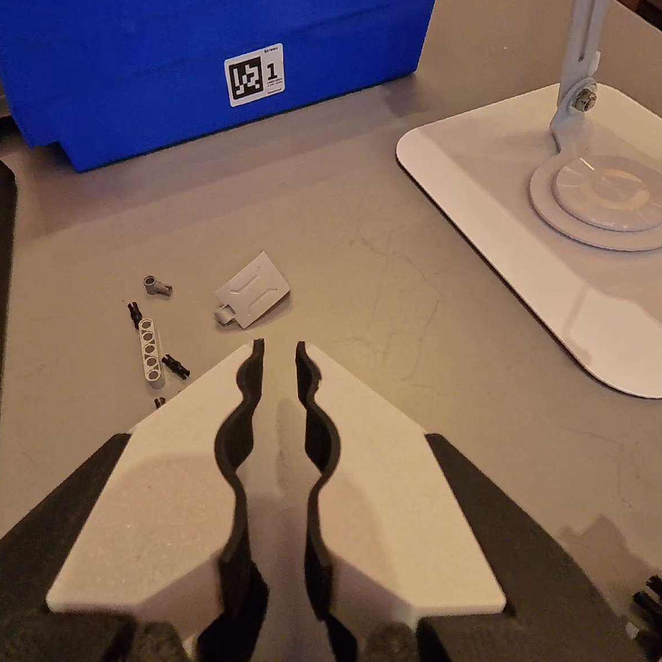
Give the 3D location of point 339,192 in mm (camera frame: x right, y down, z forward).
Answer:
(2, -85, 307)

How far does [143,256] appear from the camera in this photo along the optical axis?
27.0 cm

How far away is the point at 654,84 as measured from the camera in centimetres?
37.8

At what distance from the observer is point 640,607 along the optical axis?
168mm

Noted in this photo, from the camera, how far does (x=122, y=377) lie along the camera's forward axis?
8.58 inches

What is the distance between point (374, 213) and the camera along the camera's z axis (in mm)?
295

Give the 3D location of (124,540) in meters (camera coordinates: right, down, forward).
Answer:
(-0.032, 0.033, 0.065)

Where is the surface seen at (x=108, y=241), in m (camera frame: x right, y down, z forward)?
(-0.138, -0.053, 0.276)

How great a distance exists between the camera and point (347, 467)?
85 millimetres

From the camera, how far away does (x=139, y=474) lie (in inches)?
3.06

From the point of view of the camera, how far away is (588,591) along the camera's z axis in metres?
0.066

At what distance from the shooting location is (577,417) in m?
0.214

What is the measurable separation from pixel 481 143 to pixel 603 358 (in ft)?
0.560
